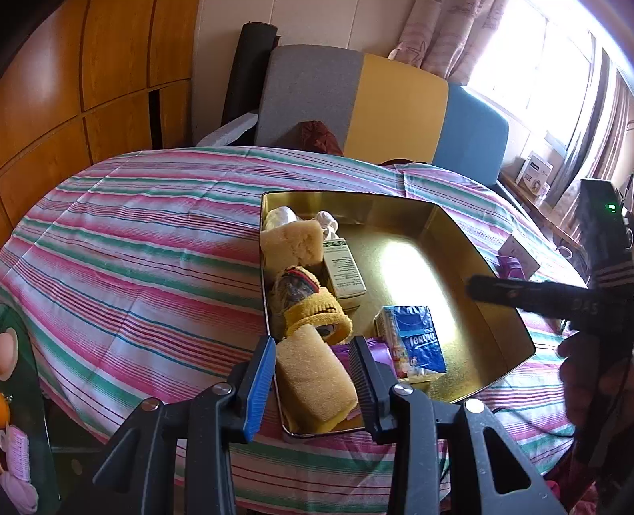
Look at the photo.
Verify: the spot at pixel (x=386, y=297) has smaller depth from the camera than the spot at pixel (x=271, y=270). Answer in JSON.
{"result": false}

Which is more close to camera, the spot at pixel (x=231, y=168) or the spot at pixel (x=215, y=335)? Answer in JSON.
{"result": "spot at pixel (x=215, y=335)"}

Work out how much farther the spot at pixel (x=281, y=298) lies from the camera than the spot at pixel (x=433, y=432) does. I need it in centimetres. Answer in JSON.
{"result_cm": 14.4}

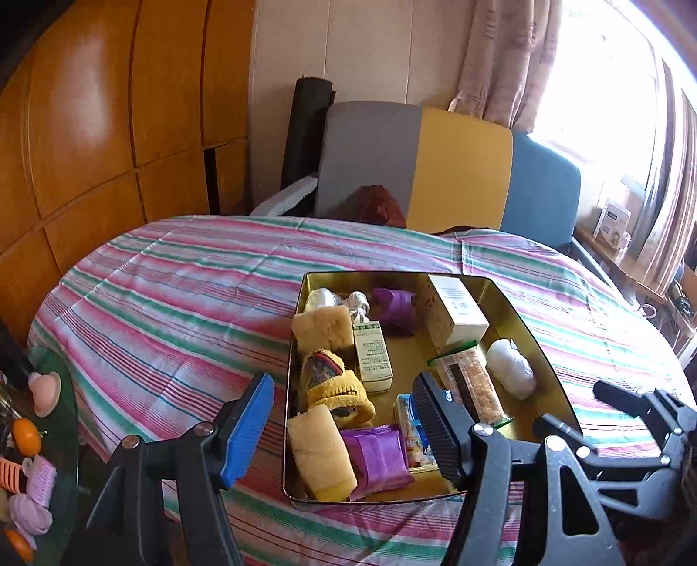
Verify: the spot at pixel (x=520, y=431) has smaller depth from the camera than the spot at pixel (x=238, y=504). Answer in JSON.
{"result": false}

Which is more close to camera, the spot at pixel (x=120, y=363) or the spot at pixel (x=511, y=150)? Answer in JSON.
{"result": "spot at pixel (x=120, y=363)"}

Work out how much farther the spot at pixel (x=406, y=98) lies from the camera than the spot at pixel (x=320, y=451) does. I need it in centimetres. Answer in JSON.
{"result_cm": 77.0}

